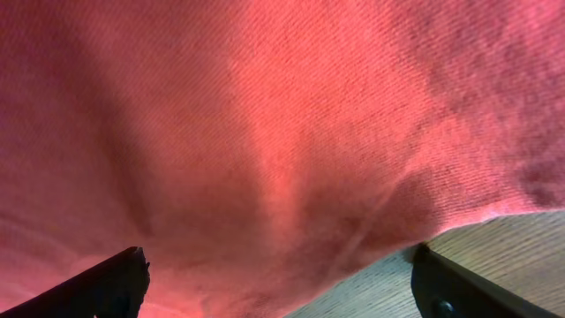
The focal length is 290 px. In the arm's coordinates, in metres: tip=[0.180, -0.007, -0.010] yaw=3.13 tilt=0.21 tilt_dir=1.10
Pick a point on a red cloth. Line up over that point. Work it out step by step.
Red cloth: at (266, 138)
Where the gripper would land: (281, 249)
Offset right in the picture ≈ -0.004 m
Offset up in the picture ≈ 0.044 m
Picture right, in the arm's axes = (cos(yaw), sin(yaw)) = (cos(3.13), sin(3.13)) = (-1.000, 0.012)
Picture up, in the arm's axes = (-sin(yaw), cos(yaw)) = (-0.012, -1.000)
Move = offset right × picture right + offset up × picture up = -0.004 × (-1.000, 0.012) + 0.044 × (-0.012, -1.000) = (0.003, -0.044) m
Target = tip + move = (0.180, -0.007) + (0.003, -0.044) = (0.183, -0.051) m
Length of the move = √(0.003² + (-0.044)²) = 0.044 m
Lined up before moving (within 0.02 m)? 0.044 ≥ 0.02, so no
